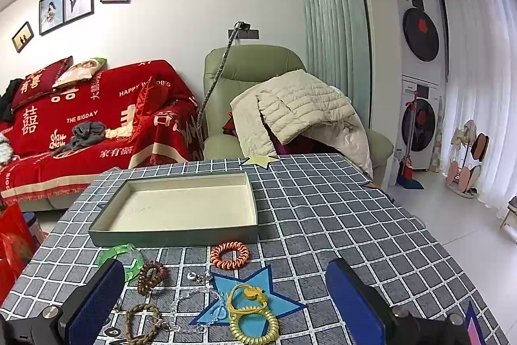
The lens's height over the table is 0.249 m.
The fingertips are 0.156 m off the table.
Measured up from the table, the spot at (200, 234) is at 0.025 m.
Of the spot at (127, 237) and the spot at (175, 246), the spot at (175, 246) is lower.
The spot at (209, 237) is 0.019 m above the table.
